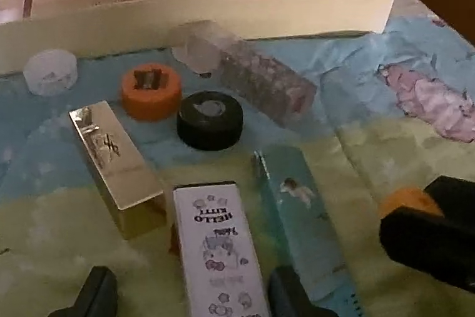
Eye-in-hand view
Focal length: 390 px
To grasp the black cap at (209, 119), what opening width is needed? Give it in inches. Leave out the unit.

1.2

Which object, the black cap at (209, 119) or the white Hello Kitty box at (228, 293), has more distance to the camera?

black cap

